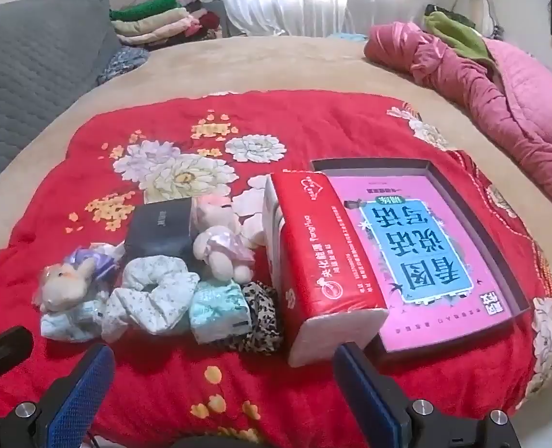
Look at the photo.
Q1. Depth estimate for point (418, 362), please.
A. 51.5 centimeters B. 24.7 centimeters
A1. B.

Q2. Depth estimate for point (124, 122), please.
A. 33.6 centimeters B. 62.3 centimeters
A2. B.

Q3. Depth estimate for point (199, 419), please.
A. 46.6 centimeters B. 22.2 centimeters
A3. B.

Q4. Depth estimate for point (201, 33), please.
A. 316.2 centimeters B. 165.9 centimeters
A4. B.

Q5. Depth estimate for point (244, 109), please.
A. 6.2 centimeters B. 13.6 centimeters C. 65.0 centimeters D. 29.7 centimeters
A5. C.

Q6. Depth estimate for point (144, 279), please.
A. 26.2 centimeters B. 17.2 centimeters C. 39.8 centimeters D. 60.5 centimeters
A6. A.

